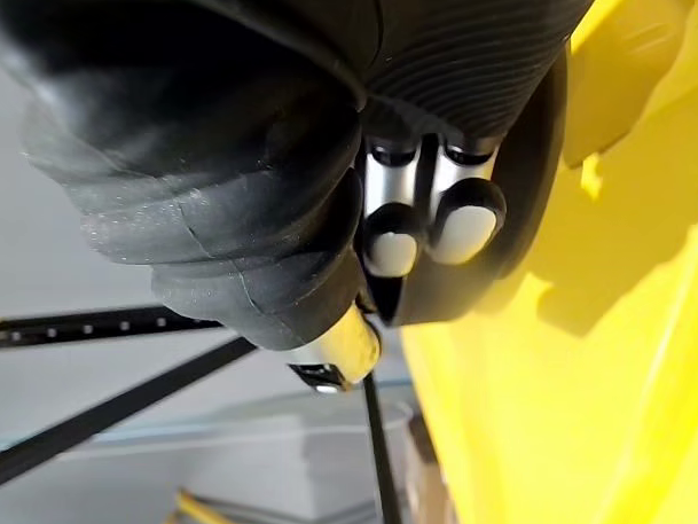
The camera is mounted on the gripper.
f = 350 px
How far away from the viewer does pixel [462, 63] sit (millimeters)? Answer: Depth: 68mm.
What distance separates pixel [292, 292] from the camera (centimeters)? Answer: 7.5cm or so.
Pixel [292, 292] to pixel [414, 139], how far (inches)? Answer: 2.1in
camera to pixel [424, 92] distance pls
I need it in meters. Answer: Its depth is about 0.075m.
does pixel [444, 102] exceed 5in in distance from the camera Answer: no
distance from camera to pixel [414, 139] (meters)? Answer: That's 0.096m.
